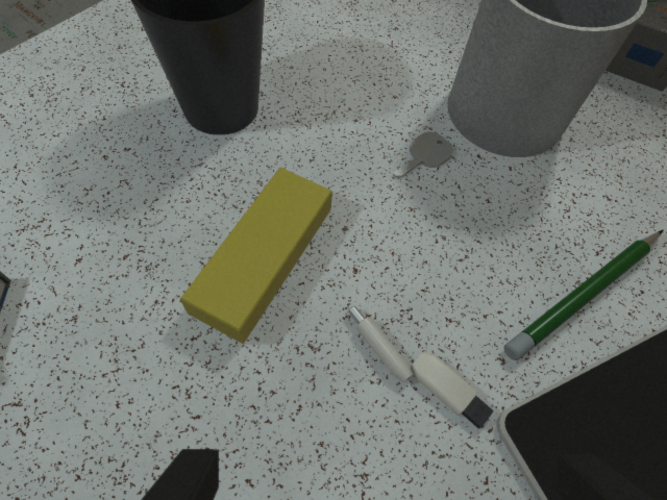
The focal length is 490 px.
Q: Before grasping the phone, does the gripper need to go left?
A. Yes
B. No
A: B. No
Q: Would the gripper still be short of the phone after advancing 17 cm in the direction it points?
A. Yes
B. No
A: B. No
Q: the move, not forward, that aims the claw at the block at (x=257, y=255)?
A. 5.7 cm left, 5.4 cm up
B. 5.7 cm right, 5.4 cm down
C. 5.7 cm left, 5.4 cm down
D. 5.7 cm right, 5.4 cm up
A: A. 5.7 cm left, 5.4 cm up
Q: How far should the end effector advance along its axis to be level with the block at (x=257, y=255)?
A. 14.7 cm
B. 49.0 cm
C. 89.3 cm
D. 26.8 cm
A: A. 14.7 cm
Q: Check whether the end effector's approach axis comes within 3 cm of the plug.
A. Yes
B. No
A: A. Yes
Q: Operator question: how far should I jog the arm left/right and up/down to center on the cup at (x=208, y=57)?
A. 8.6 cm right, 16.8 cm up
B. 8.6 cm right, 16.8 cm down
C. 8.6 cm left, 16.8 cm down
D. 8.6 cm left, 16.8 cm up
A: D. 8.6 cm left, 16.8 cm up
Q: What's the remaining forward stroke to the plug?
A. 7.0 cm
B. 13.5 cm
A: B. 13.5 cm
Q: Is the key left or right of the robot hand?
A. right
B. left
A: A. right
